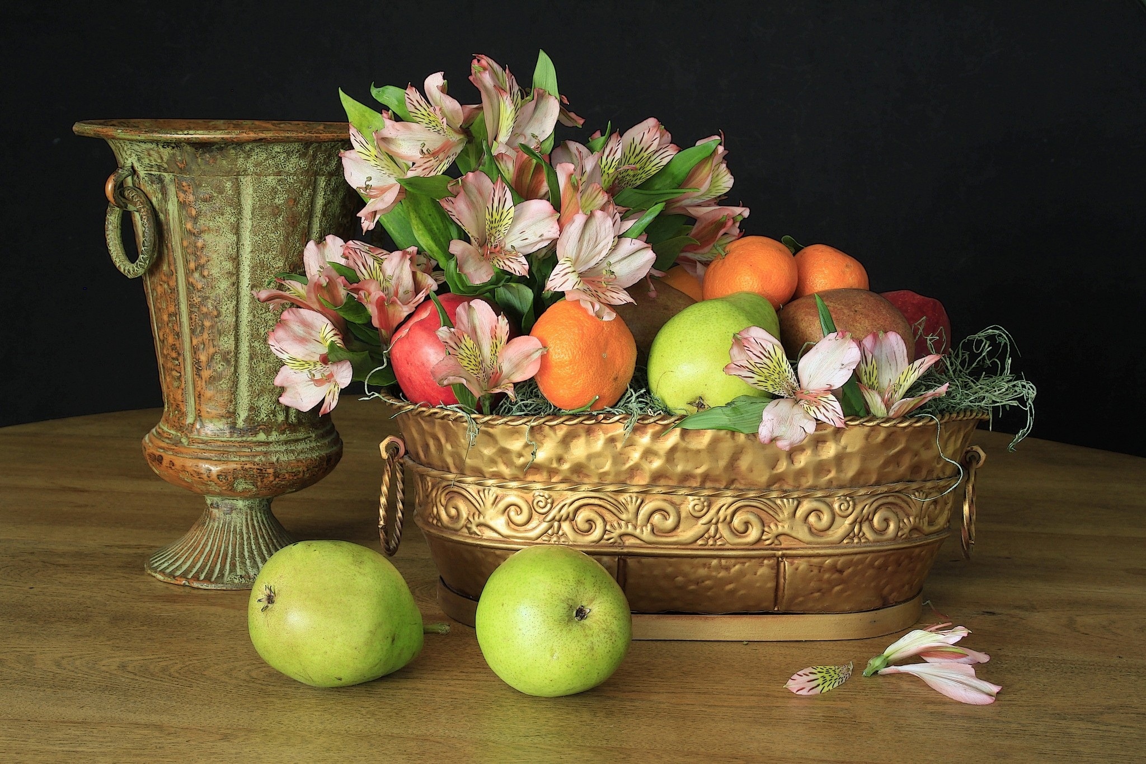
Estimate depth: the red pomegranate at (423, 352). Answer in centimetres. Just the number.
93.4
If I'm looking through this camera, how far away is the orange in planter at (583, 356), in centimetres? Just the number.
90.9
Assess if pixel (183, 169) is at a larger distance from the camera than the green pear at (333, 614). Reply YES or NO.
YES
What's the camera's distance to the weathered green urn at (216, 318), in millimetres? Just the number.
1025
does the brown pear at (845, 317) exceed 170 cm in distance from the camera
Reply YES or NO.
NO
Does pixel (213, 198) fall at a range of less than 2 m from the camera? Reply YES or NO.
YES
